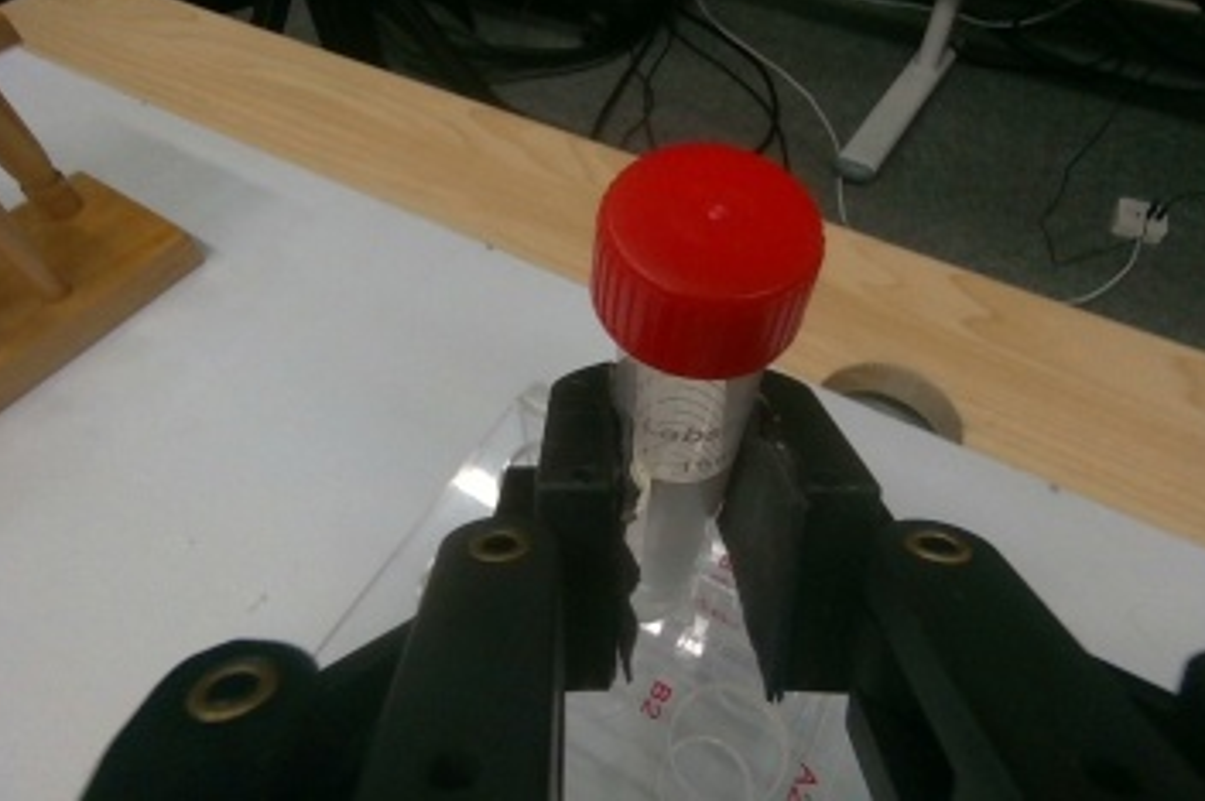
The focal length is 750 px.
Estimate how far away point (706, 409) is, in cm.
7.0
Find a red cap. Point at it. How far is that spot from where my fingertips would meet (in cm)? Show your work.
Where the fingertips would meet: at (660, 432), depth ≈ 11.2 cm
Red cap: at (710, 227), depth ≈ 5.4 cm
Ahead = object depth - fingertip depth = 5.4 - 11.2 = -5.8 cm
Right of the fingertips ≈ -0.1 cm
Down from the fingertips ≈ -1.8 cm
Distance = √(ahead² + right² + down²) = √((-5.8)² + (-0.1)² + (-1.8)²) = 6.1 cm
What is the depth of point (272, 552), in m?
0.207
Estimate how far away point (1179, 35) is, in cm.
146.3
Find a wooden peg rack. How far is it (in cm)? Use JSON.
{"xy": [15, 296], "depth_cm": 24.7}
